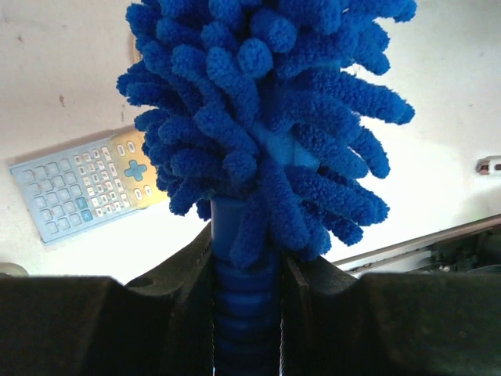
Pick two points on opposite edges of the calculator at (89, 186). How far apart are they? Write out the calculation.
True span ≈ 7.7 cm
Endpoints: (75, 147), (103, 223)
Apparent span = √((103 - 75)² + (223 - 147)²) = 81 px
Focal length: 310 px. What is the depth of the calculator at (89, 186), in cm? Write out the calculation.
Distance = focal length · true span / apparent span = 310 · 7.7 / 81 = 29.5 cm
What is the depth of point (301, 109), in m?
0.082
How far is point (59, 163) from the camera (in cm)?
28.5
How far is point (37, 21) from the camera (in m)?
0.286
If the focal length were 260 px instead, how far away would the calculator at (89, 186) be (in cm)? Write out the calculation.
Distance = focal length · true span / apparent span = 260 · 7.7 / 81 = 24.7 cm
